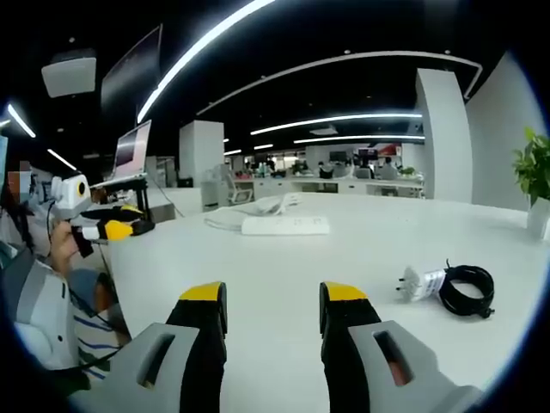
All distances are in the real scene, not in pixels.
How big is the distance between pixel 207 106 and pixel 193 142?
1.034 meters

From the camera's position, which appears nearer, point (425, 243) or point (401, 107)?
point (425, 243)

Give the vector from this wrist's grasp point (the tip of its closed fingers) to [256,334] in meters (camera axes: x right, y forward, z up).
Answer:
(-0.027, 0.016, -0.068)

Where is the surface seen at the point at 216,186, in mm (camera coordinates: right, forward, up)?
(-1402, 4308, 492)

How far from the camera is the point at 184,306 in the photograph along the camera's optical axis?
7.3 cm

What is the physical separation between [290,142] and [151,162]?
4381 millimetres

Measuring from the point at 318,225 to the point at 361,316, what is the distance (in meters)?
0.353

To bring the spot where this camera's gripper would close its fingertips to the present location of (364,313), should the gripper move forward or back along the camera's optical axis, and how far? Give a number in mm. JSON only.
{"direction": "back", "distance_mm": 58}

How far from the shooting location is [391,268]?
9.02 inches

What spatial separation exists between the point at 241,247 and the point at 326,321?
304 mm

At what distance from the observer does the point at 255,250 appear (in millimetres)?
346

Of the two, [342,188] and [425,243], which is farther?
[342,188]

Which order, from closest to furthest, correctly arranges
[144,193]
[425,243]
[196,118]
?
[425,243] → [144,193] → [196,118]

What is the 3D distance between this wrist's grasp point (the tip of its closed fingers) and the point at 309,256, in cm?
19.1

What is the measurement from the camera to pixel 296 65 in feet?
7.820

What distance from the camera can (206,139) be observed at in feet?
14.884

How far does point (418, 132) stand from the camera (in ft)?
12.141

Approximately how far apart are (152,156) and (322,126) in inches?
209.57

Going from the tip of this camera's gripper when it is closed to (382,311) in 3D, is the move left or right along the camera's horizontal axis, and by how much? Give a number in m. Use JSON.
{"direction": "right", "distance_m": 0.110}

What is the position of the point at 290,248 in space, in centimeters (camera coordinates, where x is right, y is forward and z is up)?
(3.3, 34.9, -8.2)

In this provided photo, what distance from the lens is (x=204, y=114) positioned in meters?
4.365

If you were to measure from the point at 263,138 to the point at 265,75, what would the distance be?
107.65 inches

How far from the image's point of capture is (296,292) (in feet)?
0.685

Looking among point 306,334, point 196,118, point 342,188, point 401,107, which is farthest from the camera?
point 196,118

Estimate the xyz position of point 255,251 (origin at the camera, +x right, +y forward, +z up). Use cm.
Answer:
(-3.4, 34.2, -8.7)

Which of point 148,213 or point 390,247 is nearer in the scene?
point 390,247

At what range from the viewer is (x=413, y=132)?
3785 millimetres
